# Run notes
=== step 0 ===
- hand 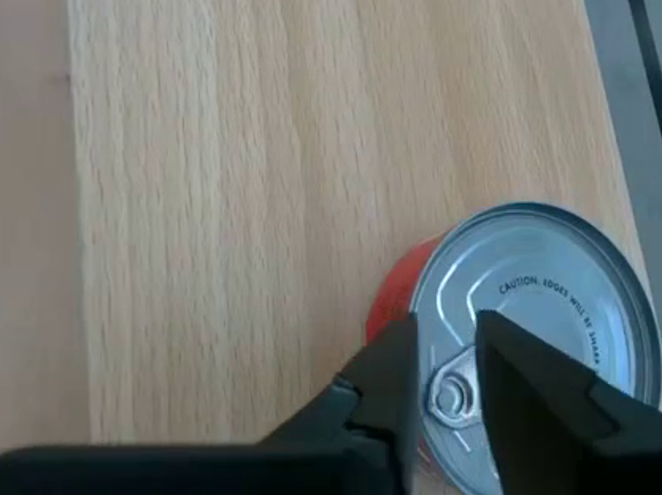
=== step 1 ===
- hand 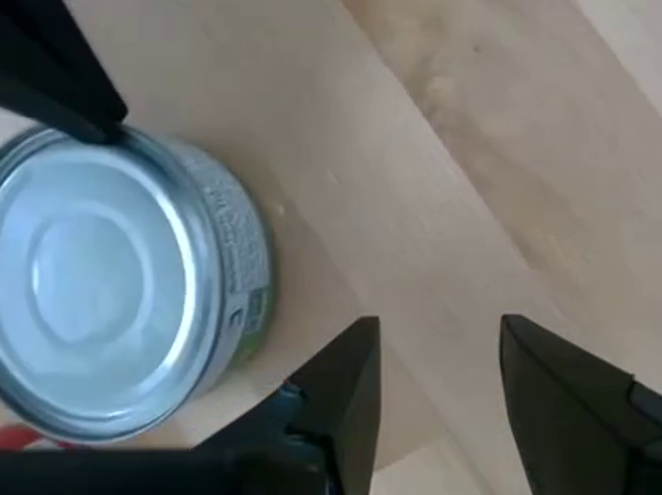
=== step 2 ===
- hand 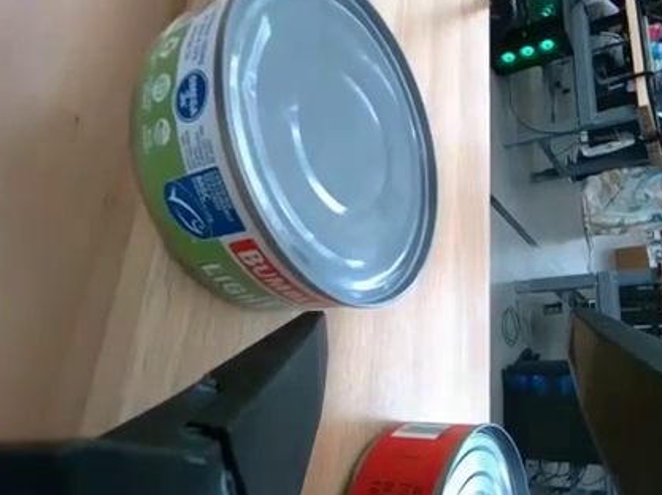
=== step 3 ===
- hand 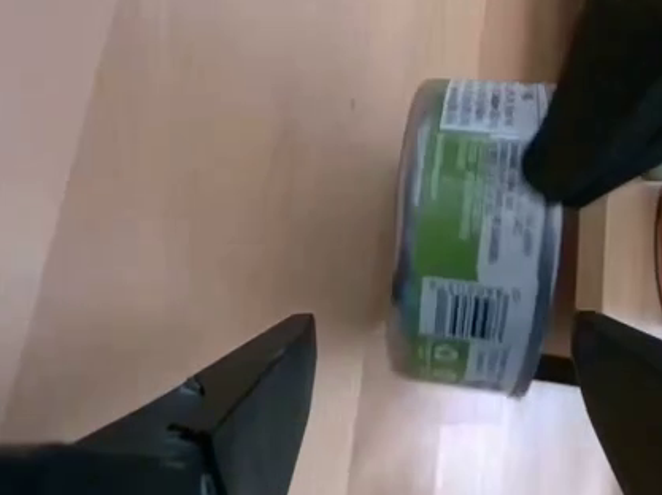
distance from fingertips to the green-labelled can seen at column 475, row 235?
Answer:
Approx. 23 mm
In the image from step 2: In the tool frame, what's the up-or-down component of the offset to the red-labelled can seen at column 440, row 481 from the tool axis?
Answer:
Down: 54 mm
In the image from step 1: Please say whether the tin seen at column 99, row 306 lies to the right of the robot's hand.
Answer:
No
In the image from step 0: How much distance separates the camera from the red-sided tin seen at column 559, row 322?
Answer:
Approx. 140 mm
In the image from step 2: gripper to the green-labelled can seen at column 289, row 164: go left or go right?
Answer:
Left
